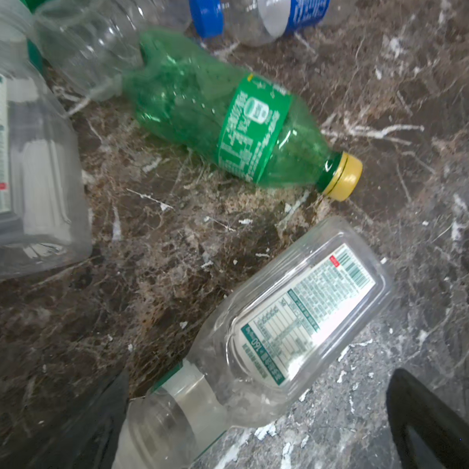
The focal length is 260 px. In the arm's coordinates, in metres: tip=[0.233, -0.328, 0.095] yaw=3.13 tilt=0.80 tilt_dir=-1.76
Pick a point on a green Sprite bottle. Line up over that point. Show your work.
Green Sprite bottle: pixel (206, 104)
Where the gripper would land: (244, 374)
Error right in the image ~ -0.026 m
Error up in the image ~ 0.140 m
Image right, in the arm's axes = (cos(yaw), sin(yaw)) = (cos(3.13), sin(3.13)) = (-1.000, 0.012)
Image up, in the arm's axes = (-sin(yaw), cos(yaw)) = (-0.012, -1.000)
Move = error right * image right + error up * image up = -0.026 * (-1.000, 0.012) + 0.140 * (-0.012, -1.000) = (0.024, -0.140) m
New position = tip + move = (0.233, -0.328) + (0.024, -0.140) = (0.257, -0.468) m
Length of the move = sqrt(0.024**2 + (-0.140)**2) = 0.142 m
Lined up to begin with (within 0.02 m)? 0.142 >= 0.02, so no
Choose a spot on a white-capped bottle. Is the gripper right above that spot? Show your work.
White-capped bottle: pixel (282, 326)
Where the gripper would land: (244, 374)
Error right in the image ~ 0.017 m
Error up in the image ~ 0.019 m
Image right, in the arm's axes = (cos(yaw), sin(yaw)) = (cos(3.13), sin(3.13)) = (-1.000, 0.012)
Image up, in the arm's axes = (-sin(yaw), cos(yaw)) = (-0.012, -1.000)
Move = error right * image right + error up * image up = 0.017 * (-1.000, 0.012) + 0.019 * (-0.012, -1.000) = (-0.017, -0.019) m
New position = tip + move = (0.233, -0.328) + (-0.017, -0.019) = (0.216, -0.347) m
Length of the move = sqrt((-0.017)**2 + (-0.019)**2) = 0.025 m
Lined up (within 0.02 m)? 0.025 >= 0.02, so no
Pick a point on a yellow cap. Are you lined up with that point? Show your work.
Yellow cap: pixel (344, 179)
Where the gripper would land: (244, 374)
Error right in the image ~ 0.067 m
Error up in the image ~ 0.106 m
Image right, in the arm's axes = (cos(yaw), sin(yaw)) = (cos(3.13), sin(3.13)) = (-1.000, 0.012)
Image up, in the arm's axes = (-sin(yaw), cos(yaw)) = (-0.012, -1.000)
Move = error right * image right + error up * image up = 0.067 * (-1.000, 0.012) + 0.106 * (-0.012, -1.000) = (-0.068, -0.105) m
New position = tip + move = (0.233, -0.328) + (-0.068, -0.105) = (0.165, -0.433) m
Length of the move = sqrt((-0.068)**2 + (-0.105)**2) = 0.125 m
Lined up (within 0.02 m)? 0.125 >= 0.02, so no
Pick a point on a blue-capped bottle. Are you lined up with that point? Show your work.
Blue-capped bottle: pixel (256, 22)
Where the gripper would land: (244, 374)
Error right in the image ~ 0.009 m
Error up in the image ~ 0.240 m
Image right, in the arm's axes = (cos(yaw), sin(yaw)) = (cos(3.13), sin(3.13)) = (-1.000, 0.012)
Image up, in the arm's axes = (-sin(yaw), cos(yaw)) = (-0.012, -1.000)
Move = error right * image right + error up * image up = 0.009 * (-1.000, 0.012) + 0.240 * (-0.012, -1.000) = (-0.012, -0.240) m
New position = tip + move = (0.233, -0.328) + (-0.012, -0.240) = (0.221, -0.568) m
Length of the move = sqrt((-0.012)**2 + (-0.240)**2) = 0.240 m
Lined up (within 0.02 m)? 0.240 >= 0.02, so no
